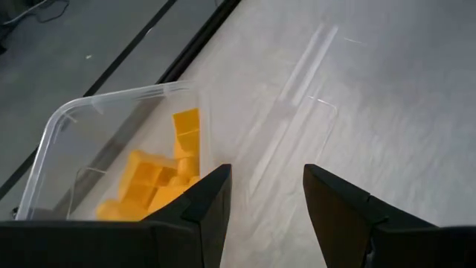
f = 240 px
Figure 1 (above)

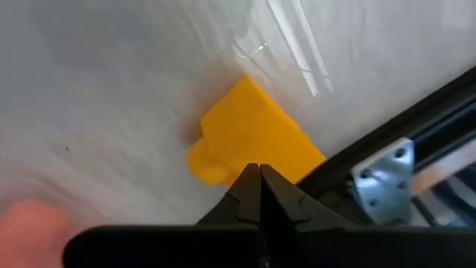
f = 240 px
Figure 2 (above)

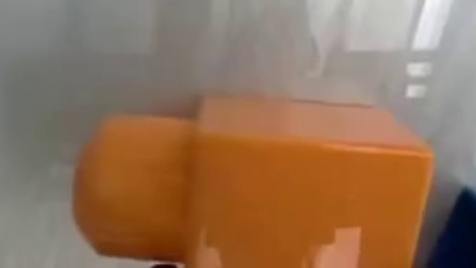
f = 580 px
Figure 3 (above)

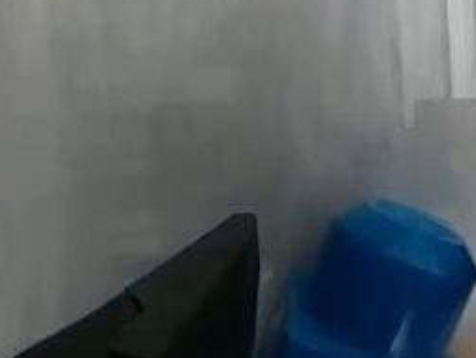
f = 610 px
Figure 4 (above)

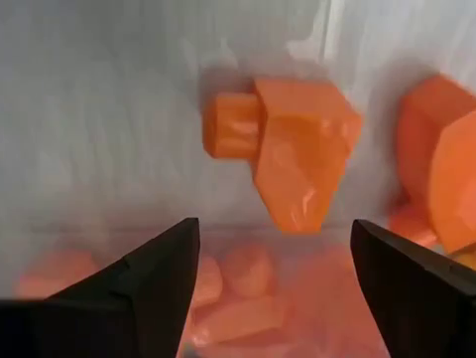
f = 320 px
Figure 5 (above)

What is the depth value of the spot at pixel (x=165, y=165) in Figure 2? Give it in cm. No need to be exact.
15
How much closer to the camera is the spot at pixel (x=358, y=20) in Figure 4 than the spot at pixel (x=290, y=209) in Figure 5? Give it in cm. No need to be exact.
3
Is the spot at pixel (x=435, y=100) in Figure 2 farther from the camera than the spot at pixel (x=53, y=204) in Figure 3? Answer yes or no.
yes
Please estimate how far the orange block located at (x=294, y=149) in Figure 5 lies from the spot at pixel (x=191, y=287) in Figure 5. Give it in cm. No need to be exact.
7
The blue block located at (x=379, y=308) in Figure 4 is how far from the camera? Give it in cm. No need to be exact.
10
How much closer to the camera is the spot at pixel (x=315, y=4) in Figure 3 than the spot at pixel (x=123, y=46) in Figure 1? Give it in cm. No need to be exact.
169
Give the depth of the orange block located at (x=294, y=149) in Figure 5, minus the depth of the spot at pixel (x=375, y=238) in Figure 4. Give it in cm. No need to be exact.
2
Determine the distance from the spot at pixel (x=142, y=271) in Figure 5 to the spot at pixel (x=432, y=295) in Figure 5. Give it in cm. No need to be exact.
6
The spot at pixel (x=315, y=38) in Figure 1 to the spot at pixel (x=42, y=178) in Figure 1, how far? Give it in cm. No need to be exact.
48
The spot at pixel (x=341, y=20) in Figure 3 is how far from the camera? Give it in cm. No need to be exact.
12
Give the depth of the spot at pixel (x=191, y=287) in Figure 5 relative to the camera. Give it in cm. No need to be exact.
9
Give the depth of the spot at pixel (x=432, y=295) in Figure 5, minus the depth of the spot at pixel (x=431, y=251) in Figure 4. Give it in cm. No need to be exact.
-3
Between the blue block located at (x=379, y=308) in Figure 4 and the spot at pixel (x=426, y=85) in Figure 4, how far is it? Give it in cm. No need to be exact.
4
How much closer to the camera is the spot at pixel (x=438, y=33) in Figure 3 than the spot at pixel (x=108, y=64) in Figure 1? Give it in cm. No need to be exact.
164
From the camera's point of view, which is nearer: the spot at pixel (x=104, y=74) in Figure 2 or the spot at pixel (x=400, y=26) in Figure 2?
spot at pixel (x=104, y=74) in Figure 2
